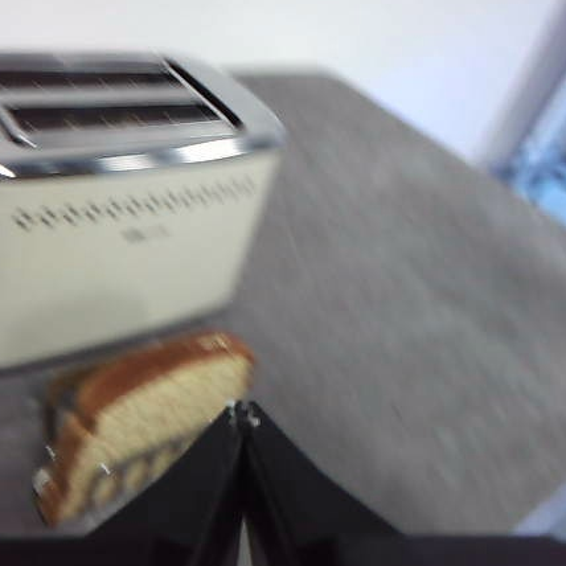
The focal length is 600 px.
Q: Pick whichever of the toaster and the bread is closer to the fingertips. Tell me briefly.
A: The bread.
